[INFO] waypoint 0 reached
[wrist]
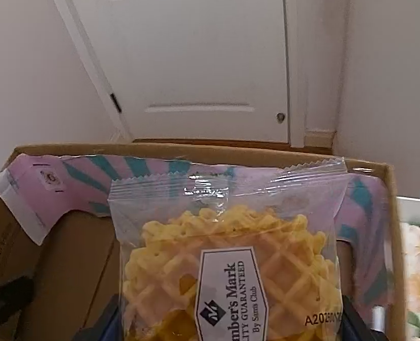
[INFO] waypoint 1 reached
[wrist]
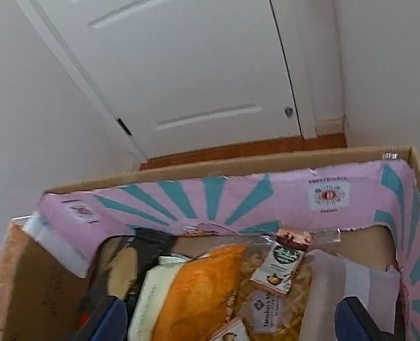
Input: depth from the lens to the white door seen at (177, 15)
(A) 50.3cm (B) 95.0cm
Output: (B) 95.0cm
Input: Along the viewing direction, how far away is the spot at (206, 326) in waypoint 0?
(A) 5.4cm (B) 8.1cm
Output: (B) 8.1cm
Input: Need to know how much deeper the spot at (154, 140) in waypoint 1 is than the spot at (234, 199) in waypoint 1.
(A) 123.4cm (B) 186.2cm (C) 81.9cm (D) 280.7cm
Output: (A) 123.4cm
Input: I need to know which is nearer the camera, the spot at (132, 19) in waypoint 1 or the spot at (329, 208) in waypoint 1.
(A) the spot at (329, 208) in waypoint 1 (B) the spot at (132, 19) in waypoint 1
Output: (A) the spot at (329, 208) in waypoint 1
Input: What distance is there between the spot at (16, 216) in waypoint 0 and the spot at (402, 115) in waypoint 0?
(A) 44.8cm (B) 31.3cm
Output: (A) 44.8cm
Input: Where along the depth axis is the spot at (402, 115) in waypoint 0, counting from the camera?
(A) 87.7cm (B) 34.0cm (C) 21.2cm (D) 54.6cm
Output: (B) 34.0cm
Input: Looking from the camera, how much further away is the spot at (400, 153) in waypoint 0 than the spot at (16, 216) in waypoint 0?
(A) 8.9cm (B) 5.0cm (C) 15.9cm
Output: (A) 8.9cm
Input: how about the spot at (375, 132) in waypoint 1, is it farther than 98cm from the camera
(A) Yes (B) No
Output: (B) No
